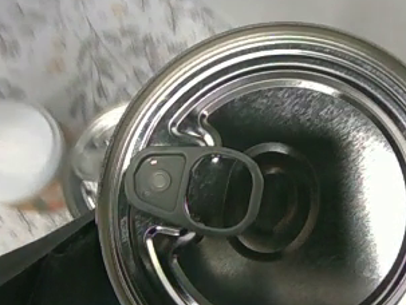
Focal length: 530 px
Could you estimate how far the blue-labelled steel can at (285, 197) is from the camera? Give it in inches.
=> 4.7 in
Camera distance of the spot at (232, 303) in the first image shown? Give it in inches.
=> 4.6 in
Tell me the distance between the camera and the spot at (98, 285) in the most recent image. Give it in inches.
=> 4.7 in
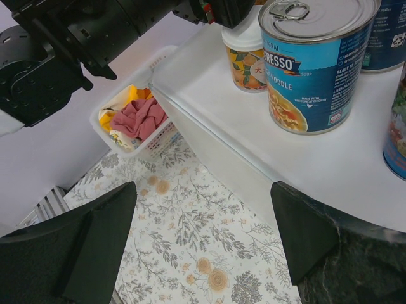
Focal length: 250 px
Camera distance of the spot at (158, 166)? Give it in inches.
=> 26.9 in
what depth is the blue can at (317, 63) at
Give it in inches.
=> 7.2 in
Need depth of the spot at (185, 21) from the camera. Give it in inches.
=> 31.1 in
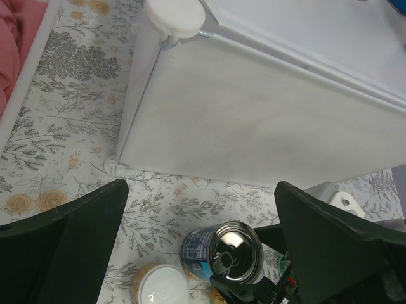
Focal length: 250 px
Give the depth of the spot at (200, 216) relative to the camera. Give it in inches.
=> 17.3 in
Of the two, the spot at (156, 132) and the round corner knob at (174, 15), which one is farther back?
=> The spot at (156, 132)
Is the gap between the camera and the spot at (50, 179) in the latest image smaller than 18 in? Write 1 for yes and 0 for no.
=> 1
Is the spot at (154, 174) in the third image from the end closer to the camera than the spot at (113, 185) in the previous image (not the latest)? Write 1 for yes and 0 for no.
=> 1
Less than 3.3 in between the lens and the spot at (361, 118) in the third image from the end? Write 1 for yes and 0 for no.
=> 0
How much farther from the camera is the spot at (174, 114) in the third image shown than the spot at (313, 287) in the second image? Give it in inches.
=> 6.1 in
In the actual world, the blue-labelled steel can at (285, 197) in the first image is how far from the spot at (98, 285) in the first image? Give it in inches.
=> 1.8 in
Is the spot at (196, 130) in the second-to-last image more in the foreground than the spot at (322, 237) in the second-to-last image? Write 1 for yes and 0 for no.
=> 0
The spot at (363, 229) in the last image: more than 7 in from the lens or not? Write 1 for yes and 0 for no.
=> 0
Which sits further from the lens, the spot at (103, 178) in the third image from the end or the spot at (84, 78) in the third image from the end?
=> The spot at (84, 78) in the third image from the end
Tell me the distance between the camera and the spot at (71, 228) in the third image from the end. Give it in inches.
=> 4.7 in
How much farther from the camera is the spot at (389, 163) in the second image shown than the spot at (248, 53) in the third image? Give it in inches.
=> 1.3 in
